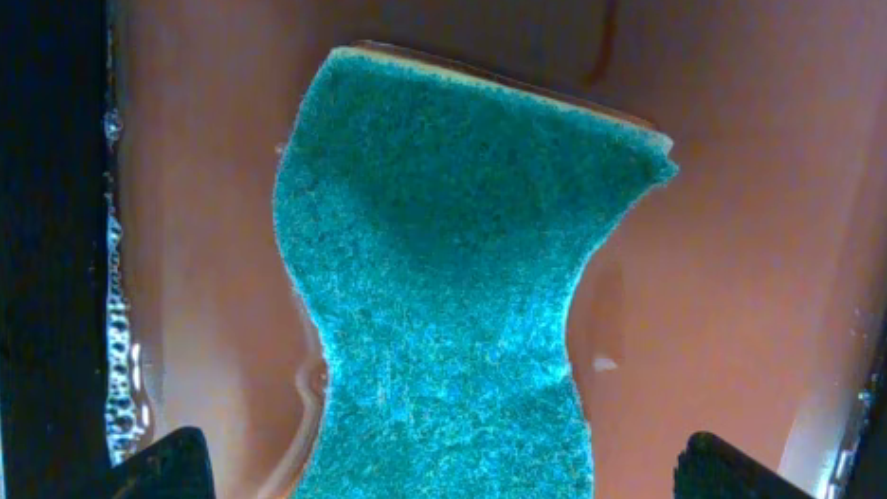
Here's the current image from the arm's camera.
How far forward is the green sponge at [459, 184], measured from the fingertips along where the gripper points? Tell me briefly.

That'd be 3.8 centimetres.

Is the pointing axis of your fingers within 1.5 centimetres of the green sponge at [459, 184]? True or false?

false

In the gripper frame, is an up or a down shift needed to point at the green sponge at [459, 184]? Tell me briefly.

It's up.

